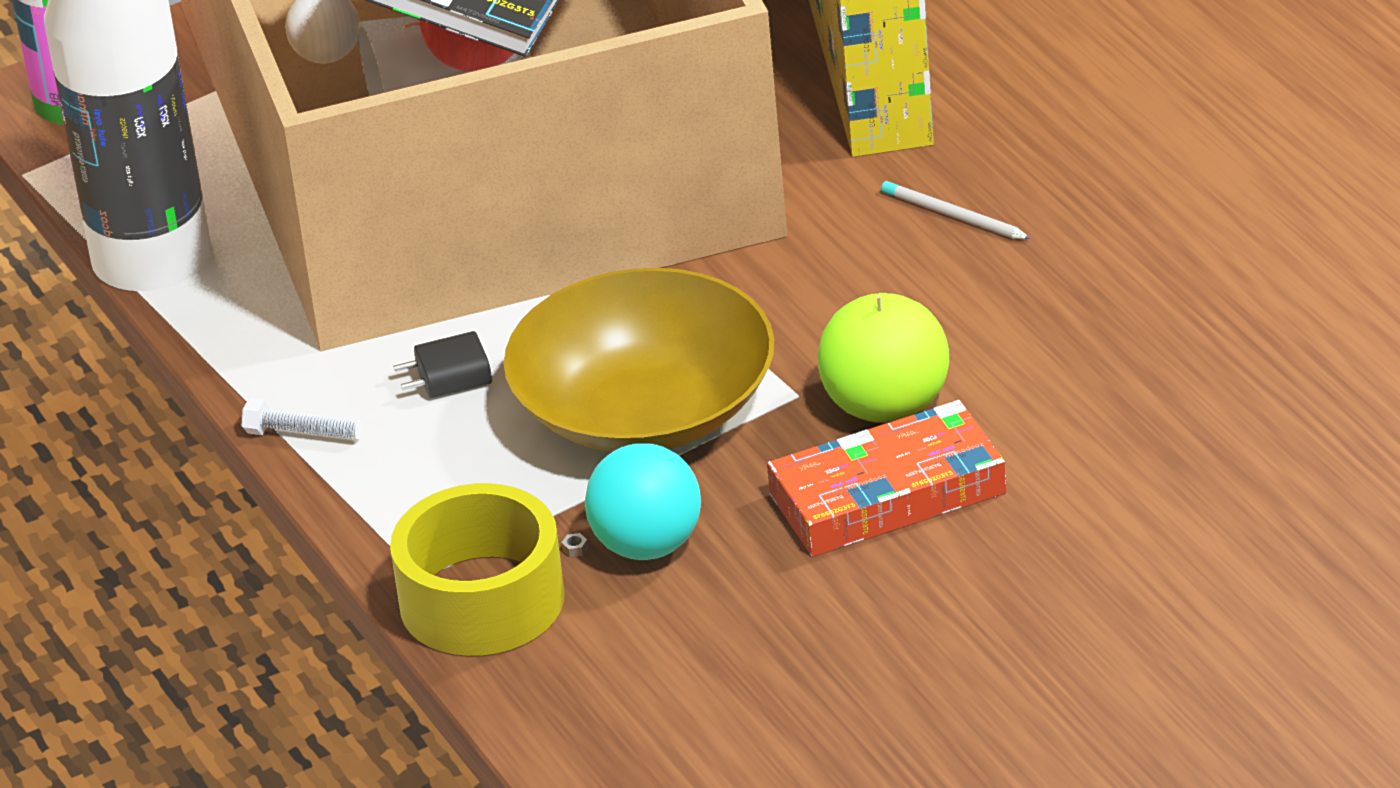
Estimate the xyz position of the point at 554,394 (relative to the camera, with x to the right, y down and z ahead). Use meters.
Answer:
(-0.087, 0.000, 3.050)

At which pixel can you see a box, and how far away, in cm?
(886, 478), 294.5 cm

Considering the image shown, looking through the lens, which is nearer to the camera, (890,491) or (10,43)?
(890,491)

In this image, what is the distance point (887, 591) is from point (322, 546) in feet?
1.101

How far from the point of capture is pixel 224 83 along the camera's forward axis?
10.758ft

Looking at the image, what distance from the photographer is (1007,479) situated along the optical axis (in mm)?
2975

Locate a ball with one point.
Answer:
[642, 501]

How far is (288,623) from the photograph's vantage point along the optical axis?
4.044 meters

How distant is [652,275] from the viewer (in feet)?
10.121

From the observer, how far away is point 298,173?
3035 millimetres

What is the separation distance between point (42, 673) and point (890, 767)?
1377 mm

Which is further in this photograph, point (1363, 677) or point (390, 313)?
point (390, 313)

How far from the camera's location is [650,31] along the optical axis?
3.059 meters

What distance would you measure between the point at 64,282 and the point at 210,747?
62.8 cm

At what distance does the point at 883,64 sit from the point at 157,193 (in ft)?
1.506

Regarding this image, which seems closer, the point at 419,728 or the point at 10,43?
the point at 419,728

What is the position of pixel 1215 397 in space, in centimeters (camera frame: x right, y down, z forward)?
(30.5, 0.2, 301.8)

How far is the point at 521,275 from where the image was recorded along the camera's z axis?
3.129m

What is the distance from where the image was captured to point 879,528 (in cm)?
294.2
